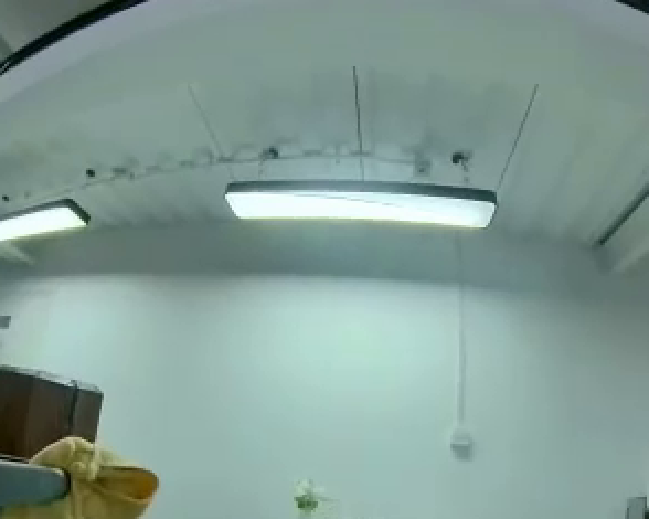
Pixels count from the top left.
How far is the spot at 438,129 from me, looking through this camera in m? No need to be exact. 1.5 m
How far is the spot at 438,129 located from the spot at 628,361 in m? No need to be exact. 1.6 m
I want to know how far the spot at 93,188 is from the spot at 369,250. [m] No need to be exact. 1.9 m
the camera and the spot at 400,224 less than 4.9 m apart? yes
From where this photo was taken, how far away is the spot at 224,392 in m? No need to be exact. 1.7 m
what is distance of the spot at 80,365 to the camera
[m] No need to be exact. 2.0 m
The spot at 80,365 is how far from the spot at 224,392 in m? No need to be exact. 1.2 m
